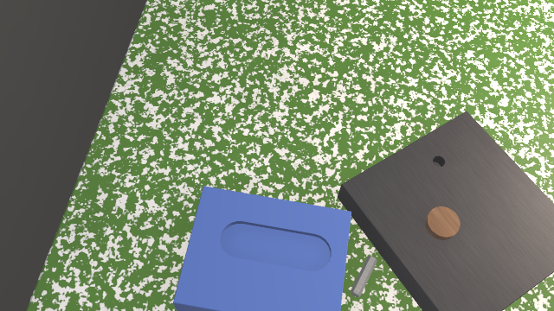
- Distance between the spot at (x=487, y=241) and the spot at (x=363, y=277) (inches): 4
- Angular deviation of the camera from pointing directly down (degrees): 29
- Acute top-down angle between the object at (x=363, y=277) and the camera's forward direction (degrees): 24
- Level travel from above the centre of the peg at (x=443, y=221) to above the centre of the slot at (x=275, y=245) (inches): 5
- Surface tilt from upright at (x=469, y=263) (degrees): 90
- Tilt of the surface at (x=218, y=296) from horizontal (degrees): 0
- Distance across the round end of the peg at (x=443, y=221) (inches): 1
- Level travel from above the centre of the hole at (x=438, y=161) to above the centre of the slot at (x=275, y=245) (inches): 6
